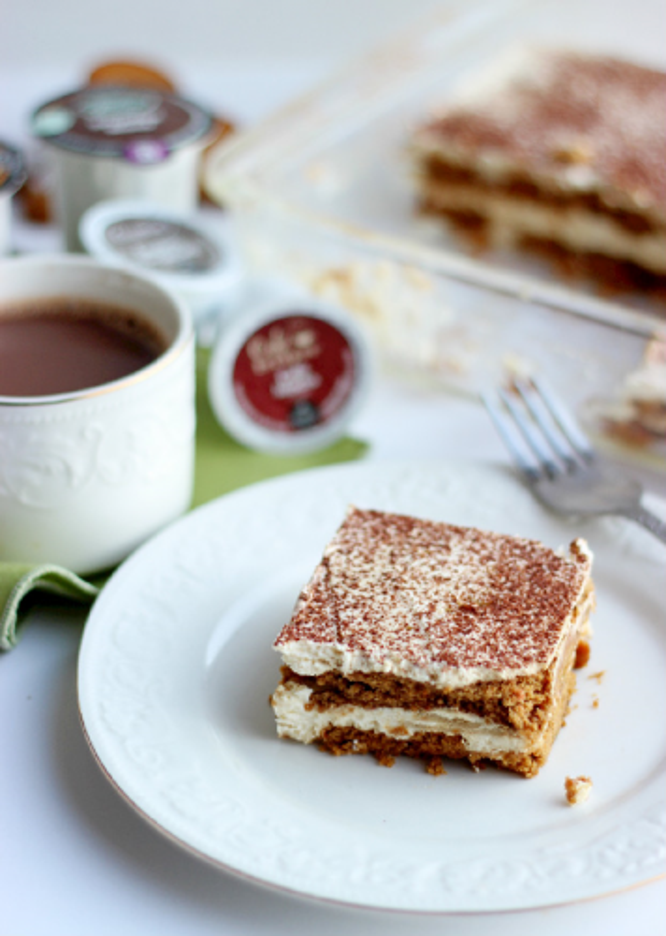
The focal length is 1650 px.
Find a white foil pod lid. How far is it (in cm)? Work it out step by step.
Location: (289, 371)
Edges: (251, 446), (324, 302)
Apparent size = sqrt((324 - 251)^2 + (446 - 302)^2) = 161 px
Physical size: about 4.8 cm
Distance from the camera = focal length * physical size / apparent size = 1650 * 4.8 / 161 = 49.2 cm
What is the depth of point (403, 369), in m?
0.53
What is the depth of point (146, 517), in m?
0.44
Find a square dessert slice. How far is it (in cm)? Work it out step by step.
Location: (433, 643)
Edges: (283, 658), (586, 628)
Apparent size = sqrt((586 - 283)^2 + (658 - 628)^2) = 304 px
Physical size: about 7.1 cm
Distance from the camera = focal length * physical size / apparent size = 1650 * 7.1 / 304 = 38.5 cm
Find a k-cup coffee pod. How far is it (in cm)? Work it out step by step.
Location: (122, 148)
Edges: (51, 154), (206, 141)
Apparent size = sqrt((206 - 51)^2 + (154 - 141)^2) = 156 px
Physical size: about 4.9 cm
Distance from the camera = focal length * physical size / apparent size = 1650 * 4.9 / 156 = 51.8 cm
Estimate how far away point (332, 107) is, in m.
0.64
